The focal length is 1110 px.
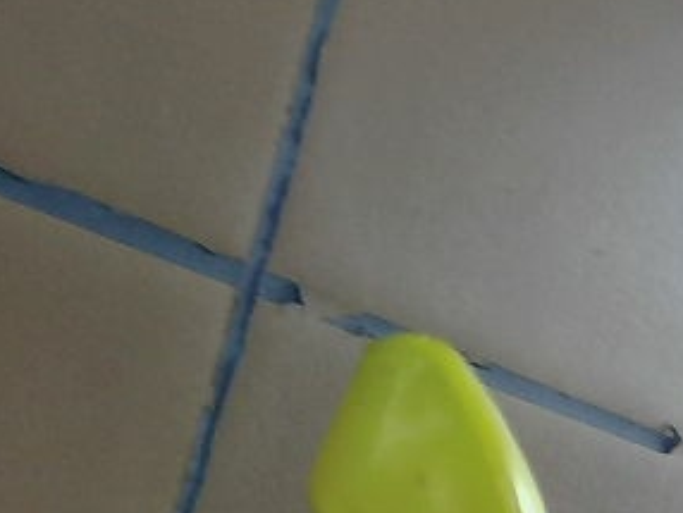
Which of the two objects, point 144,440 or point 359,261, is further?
point 359,261

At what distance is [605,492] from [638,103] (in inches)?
8.73

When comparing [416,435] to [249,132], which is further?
[249,132]

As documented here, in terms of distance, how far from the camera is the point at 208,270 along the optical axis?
1.418ft

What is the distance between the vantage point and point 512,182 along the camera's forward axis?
56.3 cm

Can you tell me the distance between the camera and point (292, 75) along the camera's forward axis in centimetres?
45.4

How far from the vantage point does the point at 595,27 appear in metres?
0.597

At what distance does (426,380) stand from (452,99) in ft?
1.333

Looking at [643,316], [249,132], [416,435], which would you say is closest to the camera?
[416,435]

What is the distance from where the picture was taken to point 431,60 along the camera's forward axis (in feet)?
1.675

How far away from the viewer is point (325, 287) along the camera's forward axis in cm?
47.6

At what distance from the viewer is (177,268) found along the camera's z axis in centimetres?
42.3

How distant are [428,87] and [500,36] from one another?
0.190ft

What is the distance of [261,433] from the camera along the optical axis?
45.8cm

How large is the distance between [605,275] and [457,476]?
20.48 inches

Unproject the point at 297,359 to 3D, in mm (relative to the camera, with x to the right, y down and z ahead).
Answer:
(-19, 43, 468)

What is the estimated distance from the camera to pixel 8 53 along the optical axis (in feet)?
1.198

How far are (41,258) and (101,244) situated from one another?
2.4cm

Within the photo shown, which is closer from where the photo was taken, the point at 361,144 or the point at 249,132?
the point at 249,132

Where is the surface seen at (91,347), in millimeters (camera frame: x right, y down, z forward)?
(-90, 33, 400)

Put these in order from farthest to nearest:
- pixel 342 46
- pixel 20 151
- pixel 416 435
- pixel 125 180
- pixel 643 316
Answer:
pixel 643 316 → pixel 342 46 → pixel 125 180 → pixel 20 151 → pixel 416 435

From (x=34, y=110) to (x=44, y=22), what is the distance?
3.0 cm

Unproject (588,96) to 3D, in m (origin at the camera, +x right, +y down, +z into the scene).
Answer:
(0.134, -0.087, 0.601)
